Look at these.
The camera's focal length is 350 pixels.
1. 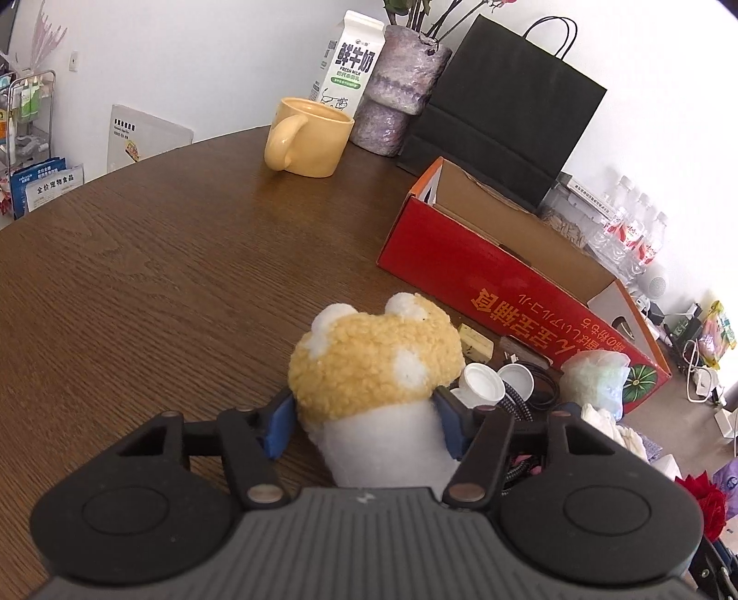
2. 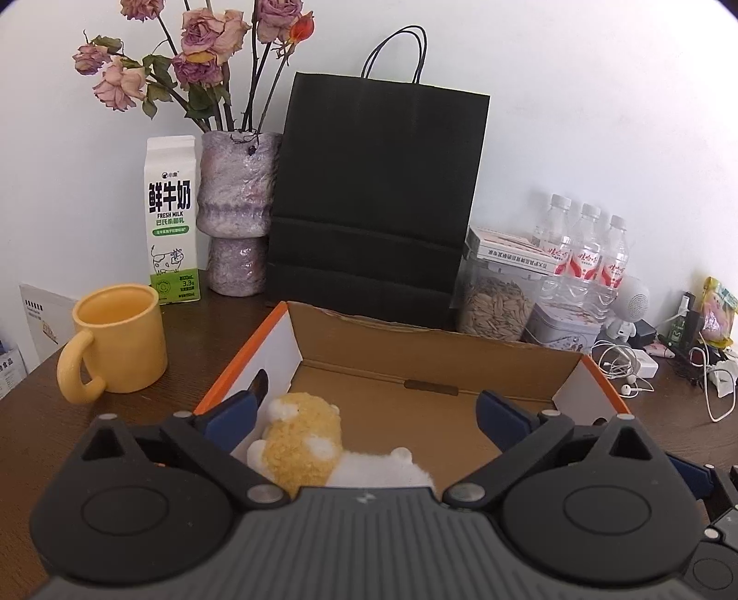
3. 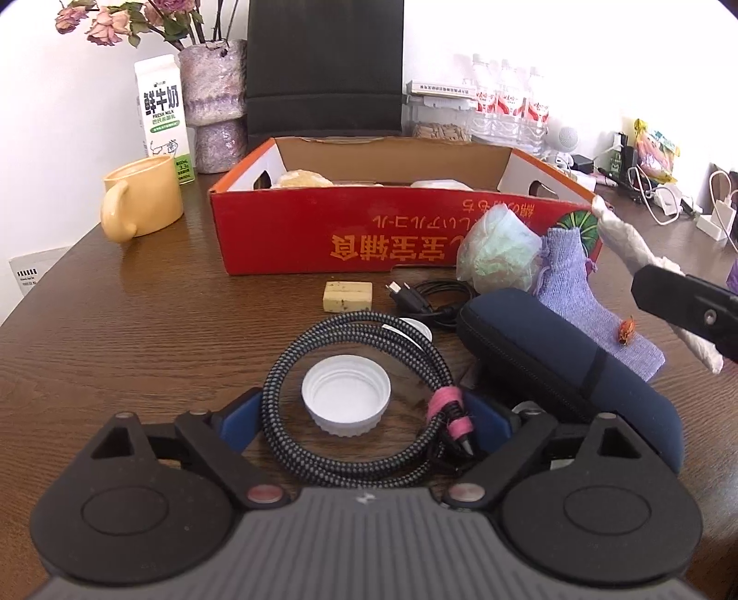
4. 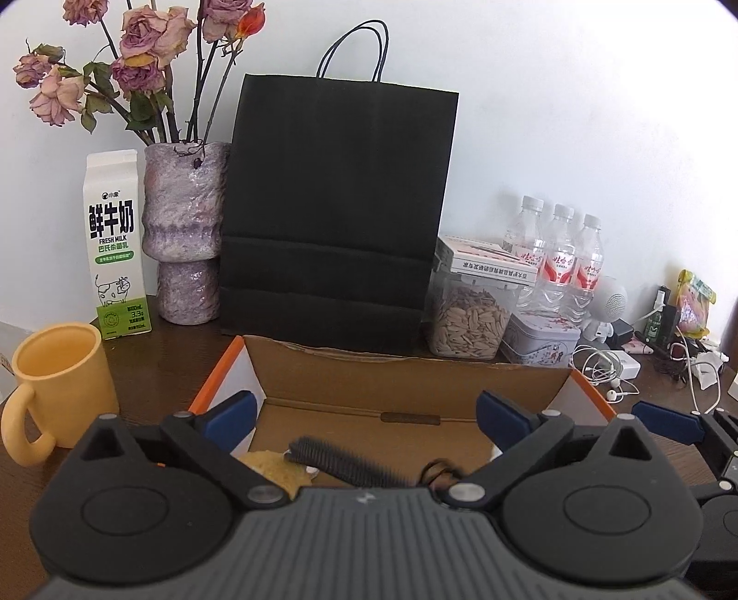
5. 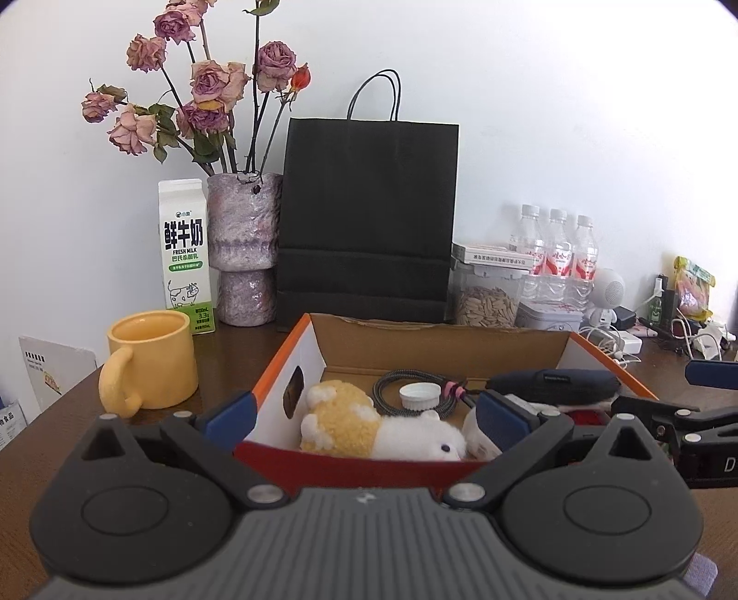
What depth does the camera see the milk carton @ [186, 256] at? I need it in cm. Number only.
43.9
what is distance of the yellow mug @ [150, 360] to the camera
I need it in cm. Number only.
27.3
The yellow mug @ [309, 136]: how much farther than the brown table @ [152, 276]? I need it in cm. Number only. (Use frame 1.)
15.4
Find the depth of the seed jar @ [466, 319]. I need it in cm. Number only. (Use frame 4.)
41.8
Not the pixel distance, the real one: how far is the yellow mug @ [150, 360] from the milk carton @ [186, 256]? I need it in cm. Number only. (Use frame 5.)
21.3
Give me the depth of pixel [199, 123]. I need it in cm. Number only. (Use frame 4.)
39.6
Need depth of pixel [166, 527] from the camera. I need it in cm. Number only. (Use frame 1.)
4.3
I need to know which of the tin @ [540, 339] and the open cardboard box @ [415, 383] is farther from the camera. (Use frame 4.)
tin
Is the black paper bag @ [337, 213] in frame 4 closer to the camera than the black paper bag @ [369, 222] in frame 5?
Yep.
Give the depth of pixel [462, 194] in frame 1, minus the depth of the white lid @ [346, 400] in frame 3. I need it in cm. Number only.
28.9
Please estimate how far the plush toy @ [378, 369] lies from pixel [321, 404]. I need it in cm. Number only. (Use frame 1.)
2.6
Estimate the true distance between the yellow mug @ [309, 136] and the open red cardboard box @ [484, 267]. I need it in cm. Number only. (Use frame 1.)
23.6
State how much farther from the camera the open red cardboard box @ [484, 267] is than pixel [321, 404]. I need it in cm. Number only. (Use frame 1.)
12.9
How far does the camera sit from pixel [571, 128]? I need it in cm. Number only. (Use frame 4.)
43.1
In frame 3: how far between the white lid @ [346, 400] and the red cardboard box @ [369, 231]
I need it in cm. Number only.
13.0
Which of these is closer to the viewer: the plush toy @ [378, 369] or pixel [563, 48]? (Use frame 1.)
plush toy @ [378, 369]
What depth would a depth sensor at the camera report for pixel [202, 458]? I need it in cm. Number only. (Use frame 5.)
6.7
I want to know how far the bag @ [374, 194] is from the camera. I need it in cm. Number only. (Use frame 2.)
41.0
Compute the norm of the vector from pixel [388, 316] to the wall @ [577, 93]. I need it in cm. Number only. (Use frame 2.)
48.5
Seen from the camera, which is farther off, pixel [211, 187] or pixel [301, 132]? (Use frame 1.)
pixel [301, 132]
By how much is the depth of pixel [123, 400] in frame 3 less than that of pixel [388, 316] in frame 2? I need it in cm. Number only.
30.9
